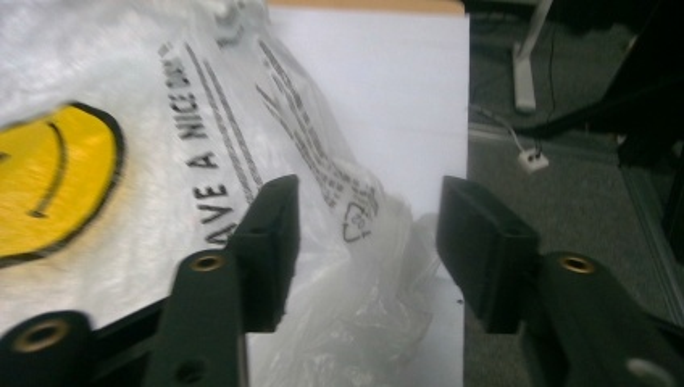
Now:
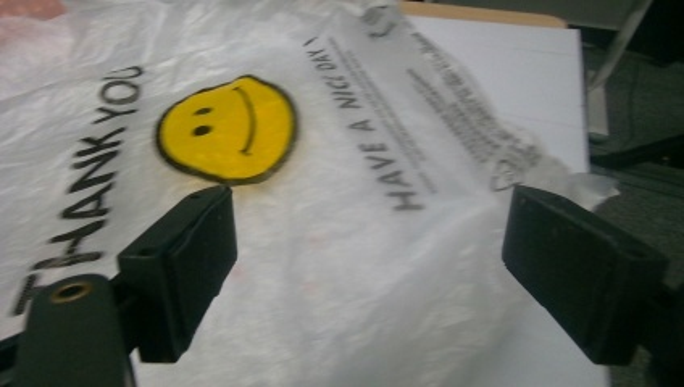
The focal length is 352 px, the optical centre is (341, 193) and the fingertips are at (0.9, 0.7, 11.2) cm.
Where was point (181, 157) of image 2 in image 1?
out of view
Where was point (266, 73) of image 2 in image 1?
[98, 97]
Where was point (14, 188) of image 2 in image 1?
out of view
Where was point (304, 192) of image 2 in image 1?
[109, 264]
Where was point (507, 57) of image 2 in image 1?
[390, 56]
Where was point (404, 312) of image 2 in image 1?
out of view
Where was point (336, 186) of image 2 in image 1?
[152, 251]
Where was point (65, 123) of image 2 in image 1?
out of view
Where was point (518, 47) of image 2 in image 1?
[404, 43]
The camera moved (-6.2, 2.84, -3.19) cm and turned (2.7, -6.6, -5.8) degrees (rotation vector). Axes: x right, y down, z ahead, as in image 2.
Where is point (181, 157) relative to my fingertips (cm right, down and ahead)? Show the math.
Same point in image 1: out of view, so can't triangulate
Estimated depth ≈ 20.9 cm
Right of the camera = (x - centre x) × depth / focal length = (181 - 341) × 20.9 / 352 = -9.5 cm
Down from the camera = (y - centre y) × depth / focal length = (157 - 193) × 20.9 / 352 = -2.1 cm
Offset = (right, down, depth) - fingertips = (-9.5, -2.1, 20.9) - (0.9, 0.7, 11.2) = (-10.4, -2.8, 9.7) cm
Between the fingers? no
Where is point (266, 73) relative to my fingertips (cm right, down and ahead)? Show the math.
Same point in image 1: (98, 97)
Lens distortion: small
Corrected for the turn = (98, 97) rotated by (-2.7, 6.6, 5.8) degrees = (165, 100)
Shift in x = 165 - 266 = -101 px
Pixels from centre = 165 - 341 = -176 px
Depth = (focal length × move right - pixels from centre × move ahead) / shift = (352 × (-6.2) - (-176) × (-3.19)) / (-101) = (-2182.4 - 561.44) / (-101) = -2743.84 / (-101) = 27.2 cm
Right of the camera = (x - centre x) × depth / focal length = (266 - 341) × 27.2 / 352 = -5.8 cm
Down from the camera = (y - centre y) × depth / focal length = (73 - 193) × 27.2 / 352 = -9.3 cm
Offset = (right, down, depth) - fingertips = (-5.8, -9.3, 27.2) - (0.9, 0.7, 11.2) = (-6.7, -10.0, 16.0) cm
Between the fingers? no
